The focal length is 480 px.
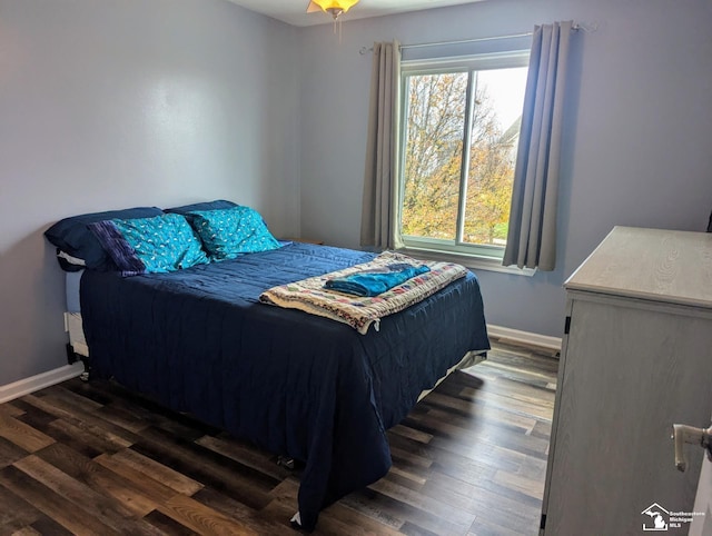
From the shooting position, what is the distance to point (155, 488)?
1.97 m

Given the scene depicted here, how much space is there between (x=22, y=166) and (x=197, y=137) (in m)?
1.22

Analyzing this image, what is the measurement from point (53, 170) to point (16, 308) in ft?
2.62

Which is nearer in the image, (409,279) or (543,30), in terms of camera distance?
(409,279)

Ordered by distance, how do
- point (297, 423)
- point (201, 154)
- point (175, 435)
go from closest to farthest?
point (297, 423), point (175, 435), point (201, 154)

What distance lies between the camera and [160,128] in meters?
3.29

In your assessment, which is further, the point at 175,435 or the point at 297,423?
the point at 175,435

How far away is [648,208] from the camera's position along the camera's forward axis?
10.4 feet

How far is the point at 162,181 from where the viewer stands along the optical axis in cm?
337

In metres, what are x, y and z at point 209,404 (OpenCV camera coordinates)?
(-0.68, 0.63, 2.25)

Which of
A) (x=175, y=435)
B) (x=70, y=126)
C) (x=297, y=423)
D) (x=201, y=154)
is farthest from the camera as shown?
(x=201, y=154)

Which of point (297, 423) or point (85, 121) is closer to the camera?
point (297, 423)

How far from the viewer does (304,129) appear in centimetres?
447

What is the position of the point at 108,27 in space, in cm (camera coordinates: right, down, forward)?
(-148, -144, 290)

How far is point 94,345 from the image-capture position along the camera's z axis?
273 centimetres

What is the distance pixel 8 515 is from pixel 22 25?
2338 millimetres

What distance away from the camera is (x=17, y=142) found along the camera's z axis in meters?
2.57

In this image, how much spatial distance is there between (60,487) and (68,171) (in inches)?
68.8

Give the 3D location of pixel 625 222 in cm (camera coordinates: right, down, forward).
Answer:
(181, -30, 325)

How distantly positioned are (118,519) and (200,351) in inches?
28.3

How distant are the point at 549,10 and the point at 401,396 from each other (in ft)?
9.13

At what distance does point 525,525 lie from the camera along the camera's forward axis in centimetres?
184

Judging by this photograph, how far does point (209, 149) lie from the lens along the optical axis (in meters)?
3.67
